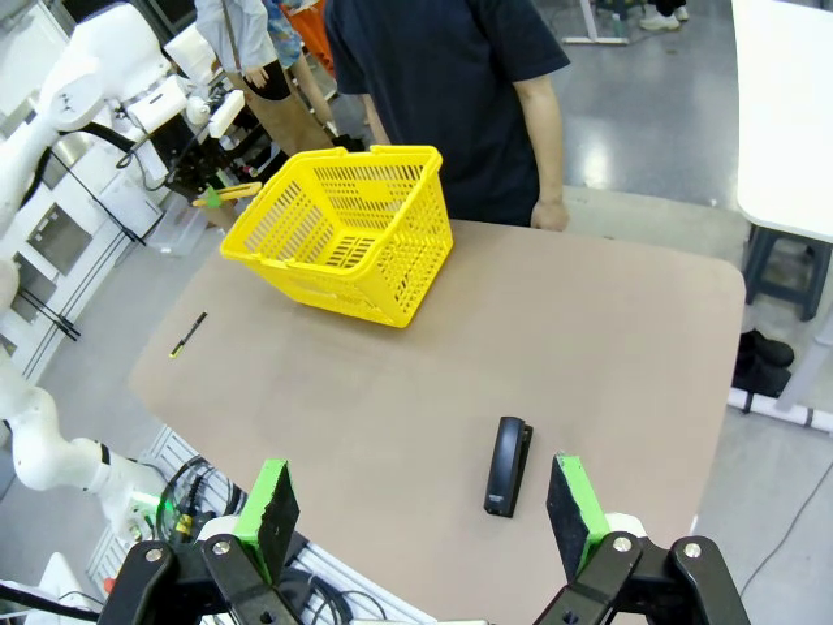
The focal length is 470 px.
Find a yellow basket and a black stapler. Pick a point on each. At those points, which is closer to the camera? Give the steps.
Yellow basket: pixel (345, 231), depth: about 94.8 cm
Black stapler: pixel (513, 432), depth: about 53.7 cm
Depths: 53.7 < 94.8
Closer to the camera: black stapler
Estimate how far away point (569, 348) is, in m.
0.62
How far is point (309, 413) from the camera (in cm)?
74.1
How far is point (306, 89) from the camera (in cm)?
256.5
